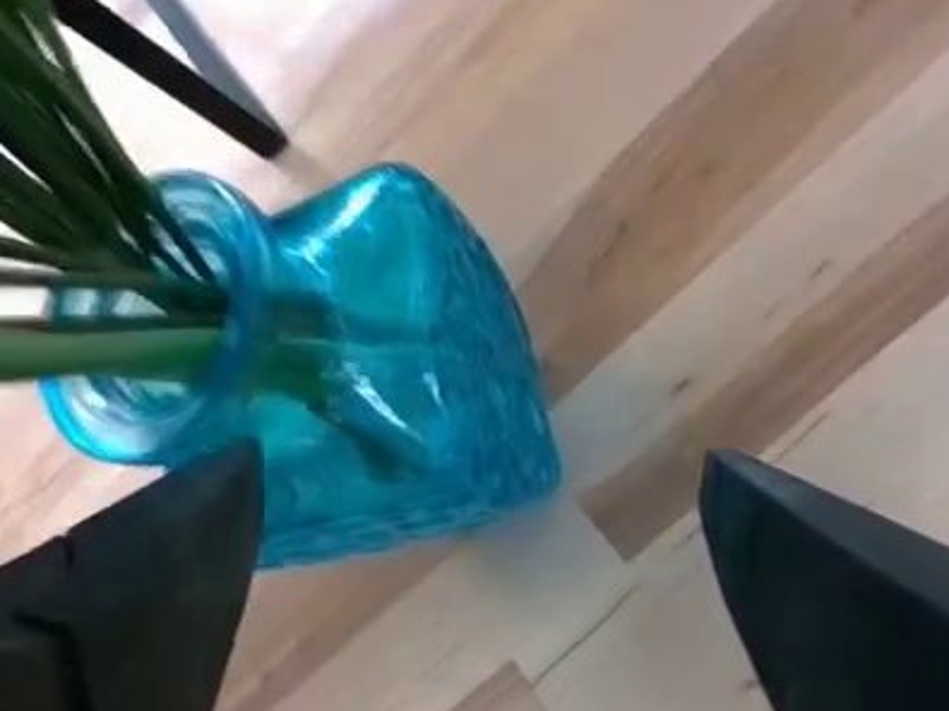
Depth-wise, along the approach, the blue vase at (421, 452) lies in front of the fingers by 3.3 centimeters.
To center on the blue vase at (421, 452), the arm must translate left.
